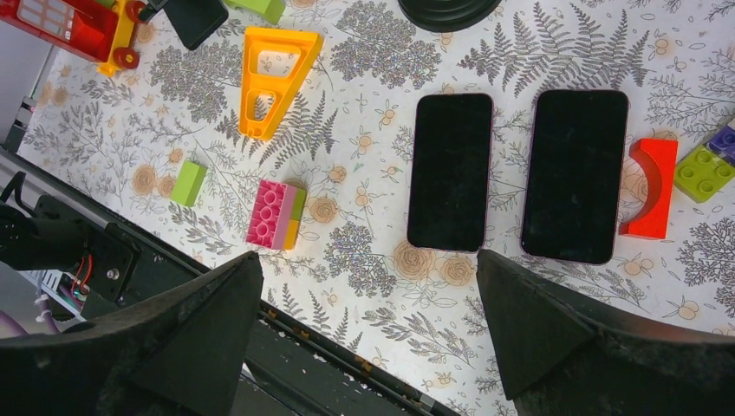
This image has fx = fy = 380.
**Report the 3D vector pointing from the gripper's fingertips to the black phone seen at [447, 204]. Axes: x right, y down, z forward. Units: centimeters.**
(7.1, -2.6, 19.3)

